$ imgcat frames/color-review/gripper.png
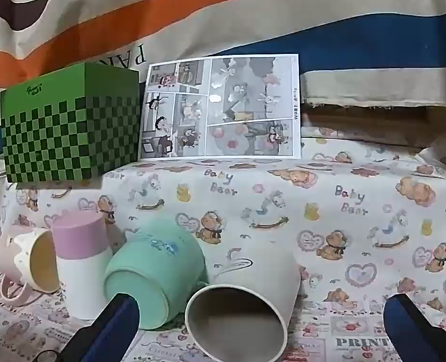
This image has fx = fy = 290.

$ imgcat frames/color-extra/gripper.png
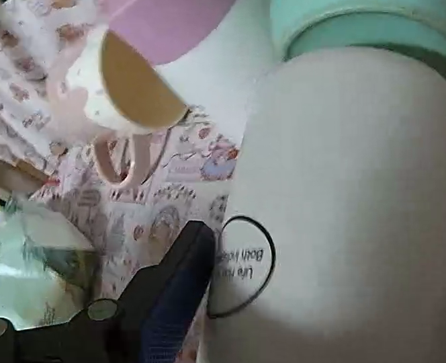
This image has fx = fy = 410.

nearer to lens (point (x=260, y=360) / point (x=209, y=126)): point (x=260, y=360)
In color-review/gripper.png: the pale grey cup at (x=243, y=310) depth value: 27.5 cm
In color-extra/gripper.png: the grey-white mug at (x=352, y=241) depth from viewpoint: 8.4 cm
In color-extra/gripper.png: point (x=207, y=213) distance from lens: 23.2 cm
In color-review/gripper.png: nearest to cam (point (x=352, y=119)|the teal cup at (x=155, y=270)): the teal cup at (x=155, y=270)
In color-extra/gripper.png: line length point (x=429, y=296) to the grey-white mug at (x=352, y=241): 2.2 cm
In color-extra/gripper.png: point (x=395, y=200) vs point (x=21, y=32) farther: point (x=21, y=32)
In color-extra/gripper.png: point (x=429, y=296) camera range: 8.1 cm
